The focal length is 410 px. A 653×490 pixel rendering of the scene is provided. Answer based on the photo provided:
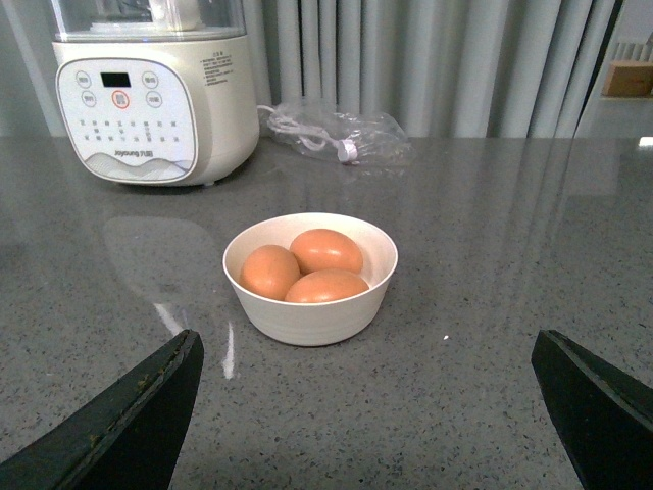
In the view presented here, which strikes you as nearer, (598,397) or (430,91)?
(598,397)

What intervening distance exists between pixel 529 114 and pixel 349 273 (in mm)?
591

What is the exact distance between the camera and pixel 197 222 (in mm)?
427

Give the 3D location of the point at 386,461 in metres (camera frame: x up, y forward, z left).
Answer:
(-0.103, 0.197, -0.029)

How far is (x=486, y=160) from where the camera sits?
23.36 inches

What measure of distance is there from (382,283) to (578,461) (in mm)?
164

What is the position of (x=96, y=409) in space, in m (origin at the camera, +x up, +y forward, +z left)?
(-0.028, 0.071, 0.041)

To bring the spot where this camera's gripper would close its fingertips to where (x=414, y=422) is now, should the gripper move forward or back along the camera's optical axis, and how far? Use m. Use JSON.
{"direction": "forward", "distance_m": 0.116}

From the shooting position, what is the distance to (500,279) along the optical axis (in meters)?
0.330

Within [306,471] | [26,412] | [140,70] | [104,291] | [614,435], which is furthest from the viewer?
[140,70]

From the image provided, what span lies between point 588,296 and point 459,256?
0.102 metres

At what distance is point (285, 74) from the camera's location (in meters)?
0.666

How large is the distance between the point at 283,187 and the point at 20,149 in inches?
19.88

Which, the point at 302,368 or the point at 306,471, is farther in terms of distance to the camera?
the point at 302,368

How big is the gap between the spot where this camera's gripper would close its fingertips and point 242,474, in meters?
0.135

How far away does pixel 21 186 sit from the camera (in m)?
0.526

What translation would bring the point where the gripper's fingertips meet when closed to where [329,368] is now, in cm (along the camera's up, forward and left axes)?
(-5.0, 14.9, 0.7)

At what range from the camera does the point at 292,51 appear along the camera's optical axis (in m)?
0.644

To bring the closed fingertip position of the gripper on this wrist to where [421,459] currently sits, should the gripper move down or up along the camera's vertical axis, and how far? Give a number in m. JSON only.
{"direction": "down", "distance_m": 0.080}

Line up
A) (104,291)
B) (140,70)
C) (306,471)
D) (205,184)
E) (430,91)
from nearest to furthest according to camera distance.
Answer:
(306,471), (104,291), (140,70), (205,184), (430,91)

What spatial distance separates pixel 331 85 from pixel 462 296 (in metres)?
0.485

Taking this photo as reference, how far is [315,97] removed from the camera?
67.4cm

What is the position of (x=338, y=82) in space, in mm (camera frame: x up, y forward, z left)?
(279, 673, -18)

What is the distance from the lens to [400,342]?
0.268 meters

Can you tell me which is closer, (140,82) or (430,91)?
(140,82)

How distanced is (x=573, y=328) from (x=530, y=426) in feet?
0.326

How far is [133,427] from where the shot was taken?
73 millimetres
